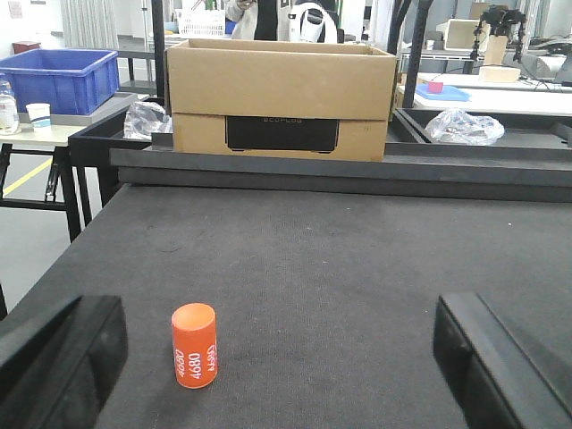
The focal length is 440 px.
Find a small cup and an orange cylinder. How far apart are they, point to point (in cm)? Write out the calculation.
Small cup: pixel (38, 111), depth ~ 143.7 cm
Orange cylinder: pixel (193, 321), depth ~ 46.2 cm
Offset in the image plane ~ 78.9 cm
Depth offset = 143.7 - 46.2 = 97.5 cm
Straight-line distance = sqrt(offset in the image plane**2 + depth offset**2) = sqrt(78.9**2 + 97.5**2) = 125.4 cm
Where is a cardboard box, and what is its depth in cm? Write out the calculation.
Pixel: (259, 98)
Opposite edges: (169, 95), (391, 104)
Size in the image = sqrt((391 - 169)**2 + (104 - 95)**2) = 222 px
Physical size ~ 45.9 cm
Distance from the camera = focal length * physical size / size in the image = 440 * 45.9 / 222 = 91.0 cm
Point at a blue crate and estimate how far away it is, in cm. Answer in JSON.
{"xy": [72, 79], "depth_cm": 149.9}
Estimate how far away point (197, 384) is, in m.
0.479
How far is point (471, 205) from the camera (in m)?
0.955
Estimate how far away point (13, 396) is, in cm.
7.3
